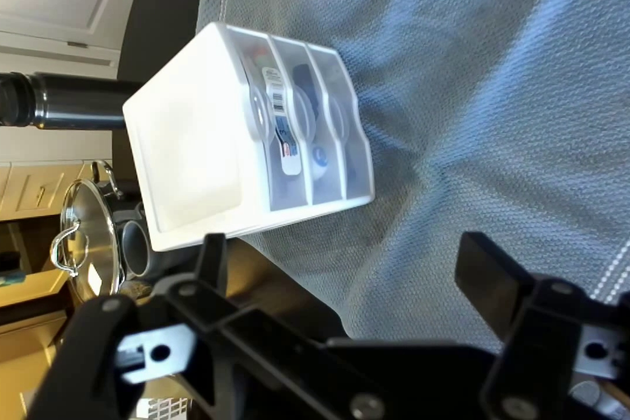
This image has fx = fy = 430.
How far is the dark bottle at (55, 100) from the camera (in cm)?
62.5
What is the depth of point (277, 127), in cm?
37.4
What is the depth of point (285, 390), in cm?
7.7
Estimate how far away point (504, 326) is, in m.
0.132
